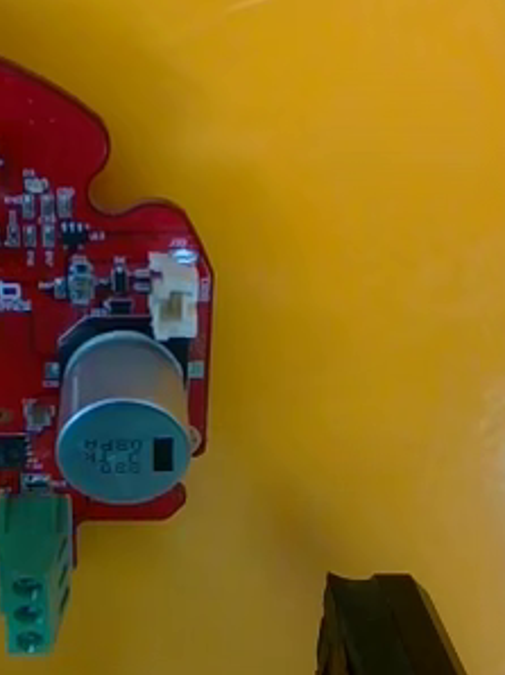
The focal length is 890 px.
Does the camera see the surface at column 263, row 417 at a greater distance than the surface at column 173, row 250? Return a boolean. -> true
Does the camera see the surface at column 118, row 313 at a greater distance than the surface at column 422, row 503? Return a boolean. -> false
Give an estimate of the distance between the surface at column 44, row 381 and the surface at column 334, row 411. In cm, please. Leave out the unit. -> 4.3
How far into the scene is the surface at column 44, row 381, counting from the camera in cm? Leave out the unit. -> 12.0
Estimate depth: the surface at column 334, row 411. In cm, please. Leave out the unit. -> 13.7
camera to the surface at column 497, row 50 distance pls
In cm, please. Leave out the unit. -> 11.8
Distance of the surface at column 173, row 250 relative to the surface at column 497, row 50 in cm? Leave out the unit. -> 5.0
